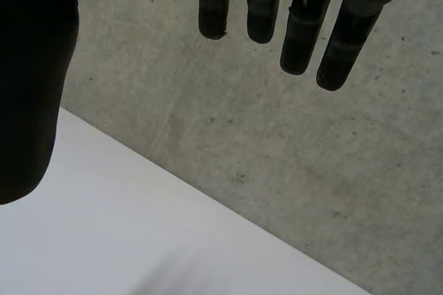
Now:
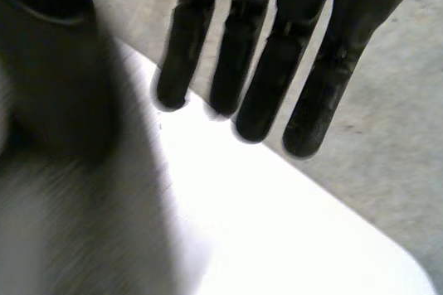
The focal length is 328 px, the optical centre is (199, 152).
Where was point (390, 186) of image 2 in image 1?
[378, 259]
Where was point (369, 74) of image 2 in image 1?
[344, 173]
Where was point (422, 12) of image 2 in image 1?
[372, 126]
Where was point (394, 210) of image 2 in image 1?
[386, 279]
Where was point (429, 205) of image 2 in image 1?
[413, 272]
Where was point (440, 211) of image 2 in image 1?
[424, 277]
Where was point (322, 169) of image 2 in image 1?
[321, 249]
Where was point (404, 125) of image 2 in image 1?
[378, 209]
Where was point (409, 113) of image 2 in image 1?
[380, 199]
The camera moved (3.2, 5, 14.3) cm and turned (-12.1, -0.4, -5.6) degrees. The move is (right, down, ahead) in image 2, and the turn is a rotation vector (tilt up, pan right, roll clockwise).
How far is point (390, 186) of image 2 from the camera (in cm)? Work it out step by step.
In image 1: (378, 259)
Lens distortion: small
Corrected for the turn = (378, 259) rotated by (12.1, 0.4, 5.6) degrees = (365, 203)
Shift in x = 365 - 390 = -25 px
Pixels from centre = 365 - 199 = 166 px
Depth = (focal length * move right - pixels from centre * move ahead) / shift = (328 * 3.2 - 166 * 14.3) / (-25) = (1049.6 - 2373.8) / (-25) = -1324.2 / (-25) = 53.0 cm
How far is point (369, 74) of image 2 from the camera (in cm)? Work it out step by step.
In image 1: (344, 173)
Lens distortion: small
Corrected for the turn = (344, 173) rotated by (12.1, 0.4, 5.6) degrees = (348, 118)
Shift in y = 118 - 74 = 44 px
Pixels from centre = 118 - 152 = -34 px
Depth = (focal length * move down - pixels from centre * move ahead) / shift = (328 * 5 - (-34) * 14.3) / 44 = (1640 - (-486.2)) / 44 = 2126.2 / 44 = 48.3 cm
